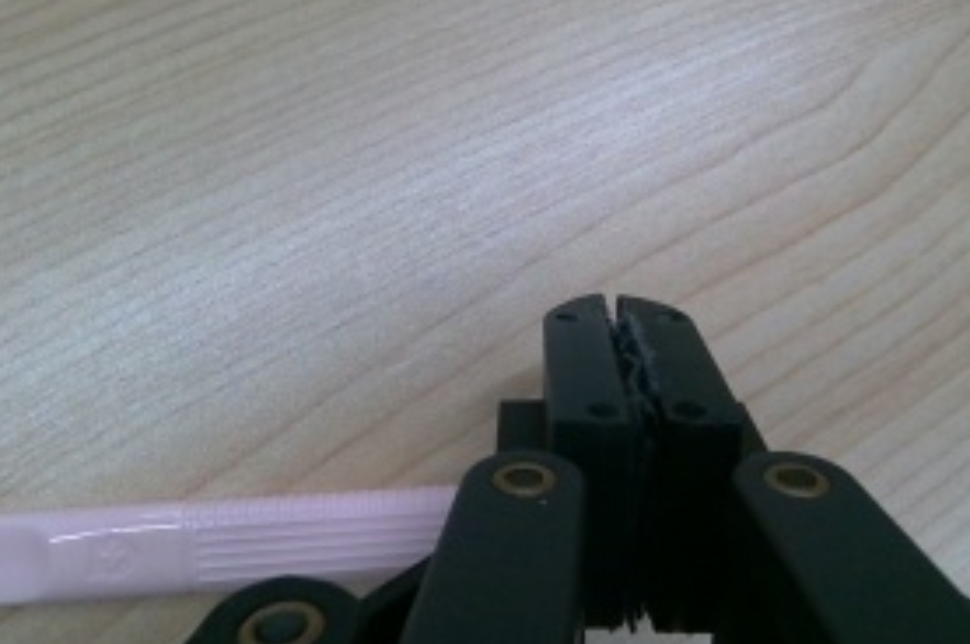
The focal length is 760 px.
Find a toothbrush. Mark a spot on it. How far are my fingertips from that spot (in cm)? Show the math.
Where the fingertips would meet: at (604, 363), depth ≈ 11.2 cm
Toothbrush: at (183, 547), depth ≈ 10.8 cm
Ahead = object depth - fingertip depth = 10.8 - 11.2 = -0.4 cm
Right of the fingertips ≈ -6.0 cm
Down from the fingertips ≈ 2.6 cm
Total distance = sqrt(ahead^2 + right^2 + down^2) = sqrt((-0.4)^2 + (-6.0)^2 + 2.6^2) = 6.6 cm
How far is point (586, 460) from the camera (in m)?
0.079
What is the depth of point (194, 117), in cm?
11.4
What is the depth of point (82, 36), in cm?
11.2
